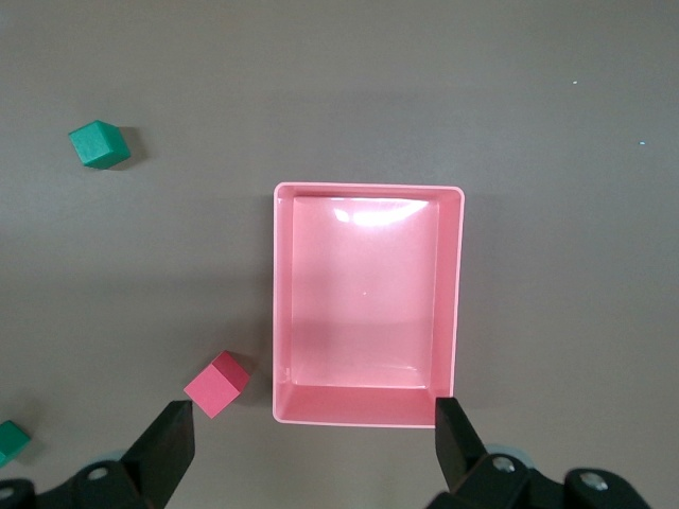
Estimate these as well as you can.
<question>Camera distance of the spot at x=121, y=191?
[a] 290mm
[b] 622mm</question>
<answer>b</answer>
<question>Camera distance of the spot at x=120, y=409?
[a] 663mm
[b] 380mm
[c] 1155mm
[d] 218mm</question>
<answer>a</answer>
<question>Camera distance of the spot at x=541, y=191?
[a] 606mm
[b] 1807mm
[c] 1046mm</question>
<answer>a</answer>
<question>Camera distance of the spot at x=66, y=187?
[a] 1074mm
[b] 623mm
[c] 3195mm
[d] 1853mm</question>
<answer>b</answer>
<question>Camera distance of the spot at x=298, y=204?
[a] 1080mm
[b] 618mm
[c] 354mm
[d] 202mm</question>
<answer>b</answer>
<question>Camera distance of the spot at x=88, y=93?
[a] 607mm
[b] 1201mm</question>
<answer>a</answer>
